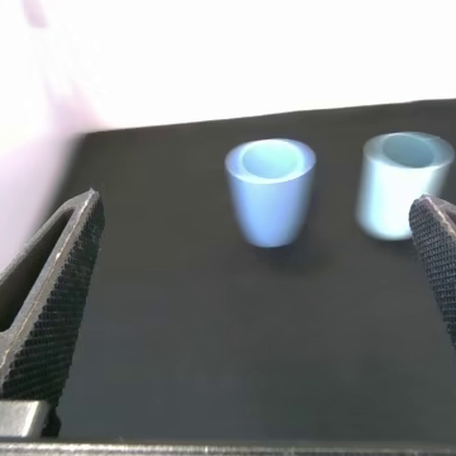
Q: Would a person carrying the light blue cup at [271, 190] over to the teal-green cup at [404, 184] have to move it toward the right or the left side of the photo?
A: right
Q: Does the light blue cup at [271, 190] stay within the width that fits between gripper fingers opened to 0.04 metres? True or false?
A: false
